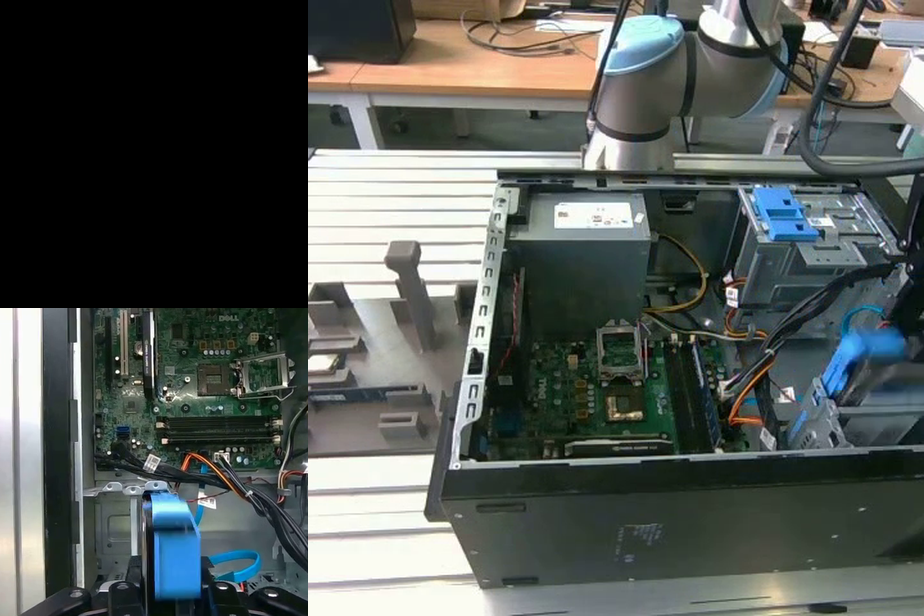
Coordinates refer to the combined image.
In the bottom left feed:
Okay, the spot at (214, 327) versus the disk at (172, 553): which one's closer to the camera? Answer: disk at (172, 553)
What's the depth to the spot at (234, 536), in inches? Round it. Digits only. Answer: 14
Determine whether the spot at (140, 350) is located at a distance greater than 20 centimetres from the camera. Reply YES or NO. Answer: YES
